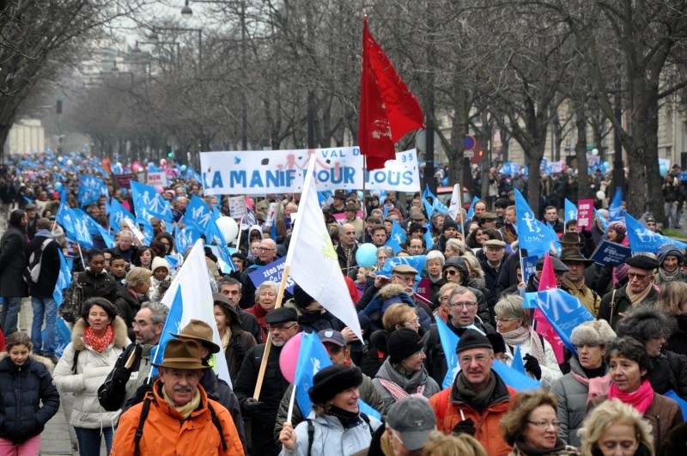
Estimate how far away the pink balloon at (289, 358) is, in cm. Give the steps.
Edge pixels: (299, 332), (289, 383)
Physical span ≈ 27.4 cm
Apparent span = √((299 - 289)² + (383 - 332)²) = 52 px
Focal length ≈ 2440 px
Depth = focal length × physical span / apparent span = 2440 × 27.4 / 52 = 1285.7 cm
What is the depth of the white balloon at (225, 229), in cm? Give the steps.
Edge pixels: (221, 216), (234, 240)
Physical span ≈ 36.7 cm
Apparent span = √((234 - 221)² + (240 - 216)²) = 27 px
Depth = focal length × physical span / apparent span = 2440 × 36.7 / 27 = 3316.6 cm
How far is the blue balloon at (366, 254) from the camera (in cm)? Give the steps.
Edge pixels: (366, 242), (366, 268)
Physical span ≈ 23.4 cm
Apparent span = 268 - 242 = 26 px
Depth = focal length × physical span / apparent span = 2440 × 23.4 / 26 = 2196.0 cm
